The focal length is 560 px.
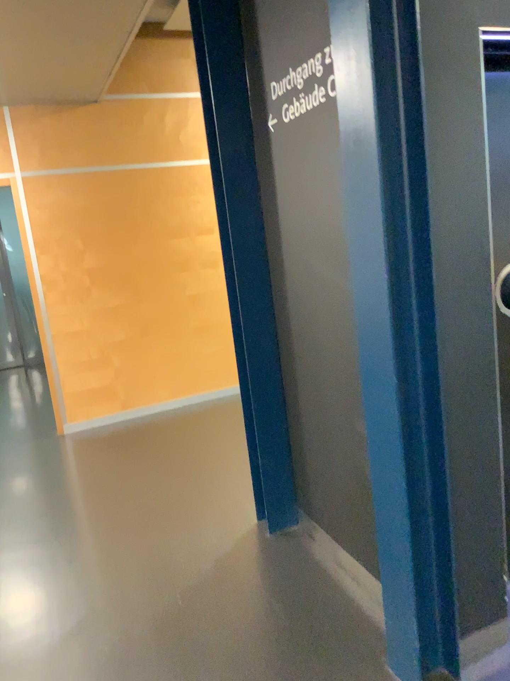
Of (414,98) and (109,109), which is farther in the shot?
(109,109)

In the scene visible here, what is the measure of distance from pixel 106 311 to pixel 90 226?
27.6 inches

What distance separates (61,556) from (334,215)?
6.73 ft

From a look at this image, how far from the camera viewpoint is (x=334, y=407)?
216 cm

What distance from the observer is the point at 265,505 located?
269 cm

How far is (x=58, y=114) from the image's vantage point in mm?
4359

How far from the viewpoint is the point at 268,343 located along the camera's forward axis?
2594 mm

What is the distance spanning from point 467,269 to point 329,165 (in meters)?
0.58

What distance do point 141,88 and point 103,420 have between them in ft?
9.00

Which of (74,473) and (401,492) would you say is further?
(74,473)

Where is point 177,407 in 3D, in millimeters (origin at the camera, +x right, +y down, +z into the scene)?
(-658, 641, 4891)

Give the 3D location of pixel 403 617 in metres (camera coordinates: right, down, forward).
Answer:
(0.45, 0.85, 1.70)

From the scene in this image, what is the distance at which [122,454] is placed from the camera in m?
3.89

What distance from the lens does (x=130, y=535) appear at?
111 inches

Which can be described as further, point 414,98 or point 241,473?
point 241,473

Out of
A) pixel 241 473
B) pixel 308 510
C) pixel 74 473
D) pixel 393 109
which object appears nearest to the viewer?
pixel 393 109

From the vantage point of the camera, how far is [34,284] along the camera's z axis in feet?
14.6

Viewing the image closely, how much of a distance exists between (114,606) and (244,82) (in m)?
2.20

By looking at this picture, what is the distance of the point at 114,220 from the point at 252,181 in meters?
2.49

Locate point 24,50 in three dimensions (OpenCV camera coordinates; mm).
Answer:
(-1280, -1571, 3141)

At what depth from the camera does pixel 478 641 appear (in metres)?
1.81

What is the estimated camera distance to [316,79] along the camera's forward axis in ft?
6.01

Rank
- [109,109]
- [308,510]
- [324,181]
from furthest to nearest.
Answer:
1. [109,109]
2. [308,510]
3. [324,181]
